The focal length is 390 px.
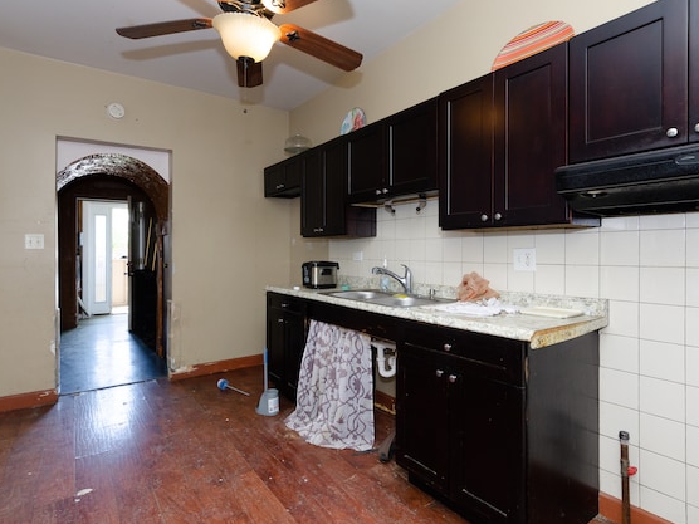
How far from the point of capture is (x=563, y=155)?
1640 millimetres

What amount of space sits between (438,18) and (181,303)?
3.23 m

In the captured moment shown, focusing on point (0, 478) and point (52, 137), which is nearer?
point (0, 478)

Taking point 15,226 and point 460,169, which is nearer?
point 460,169

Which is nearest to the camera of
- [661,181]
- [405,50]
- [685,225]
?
[661,181]

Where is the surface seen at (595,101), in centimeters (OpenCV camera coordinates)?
(96, -63, 155)

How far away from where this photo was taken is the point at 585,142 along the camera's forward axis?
1570 millimetres

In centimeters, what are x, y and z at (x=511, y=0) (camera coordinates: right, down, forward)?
(90, -146, 219)

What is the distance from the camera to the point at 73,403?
3.13m

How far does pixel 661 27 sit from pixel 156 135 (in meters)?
3.70

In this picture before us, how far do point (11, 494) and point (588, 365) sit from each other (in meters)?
2.88

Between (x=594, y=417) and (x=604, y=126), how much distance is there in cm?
130

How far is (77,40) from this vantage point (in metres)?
2.93

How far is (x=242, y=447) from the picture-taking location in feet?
7.92

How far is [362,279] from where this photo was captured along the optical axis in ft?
11.2

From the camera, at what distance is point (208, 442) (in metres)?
2.48

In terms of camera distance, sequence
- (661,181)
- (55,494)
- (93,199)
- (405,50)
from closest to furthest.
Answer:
(661,181) < (55,494) < (405,50) < (93,199)

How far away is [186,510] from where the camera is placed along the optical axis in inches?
71.8

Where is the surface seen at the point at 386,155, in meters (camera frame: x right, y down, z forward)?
(0.24, -0.70, 2.57)

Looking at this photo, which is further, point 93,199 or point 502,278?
point 93,199

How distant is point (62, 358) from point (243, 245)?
2513mm

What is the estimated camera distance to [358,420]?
250 centimetres

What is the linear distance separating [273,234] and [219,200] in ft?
2.20
